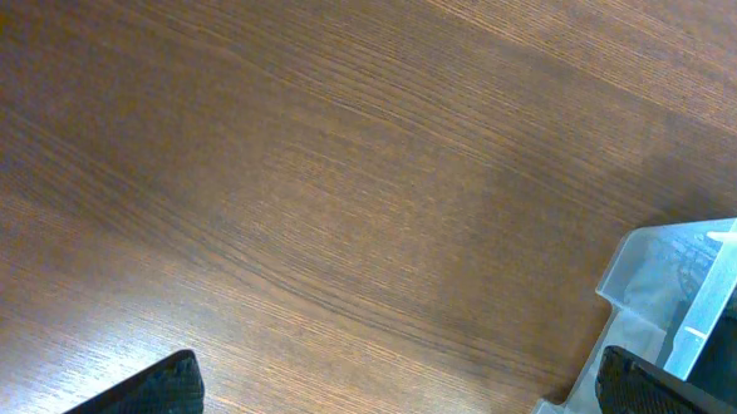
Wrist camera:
Only counting the approach direction, the container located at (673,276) is forward of the fingertip plane by 16.8 cm.
With respect to the gripper tips, the lateral displacement of the container is 18.9 cm to the right.
